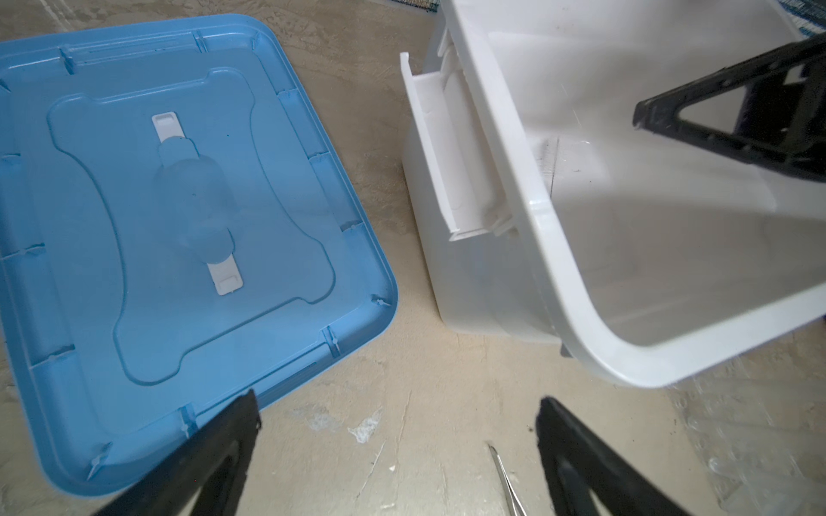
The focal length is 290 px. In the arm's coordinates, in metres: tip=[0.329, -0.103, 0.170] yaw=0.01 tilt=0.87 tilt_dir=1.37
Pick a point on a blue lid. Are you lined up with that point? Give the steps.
Blue lid: at (196, 280)
Spot straight below the gripper: (348, 390)
Error right in the image ~ -0.122 m
Error up in the image ~ 0.076 m
Image right, in the arm's axes = (cos(yaw), sin(yaw)) = (cos(0.01), sin(0.01)) = (1.000, 0.010)
Image up, in the arm's axes = (-sin(yaw), cos(yaw)) = (-0.010, 1.000)
Move = error right * image right + error up * image up = -0.122 * (1.000, 0.010) + 0.076 * (-0.010, 1.000) = (-0.123, 0.075) m
New position = tip + move = (0.329, -0.103) + (-0.123, 0.075) = (0.206, -0.028) m
Distance to move = sqrt((-0.123)**2 + 0.075**2) = 0.144 m
Lined up (within 0.02 m)? 0.144 >= 0.02, so no
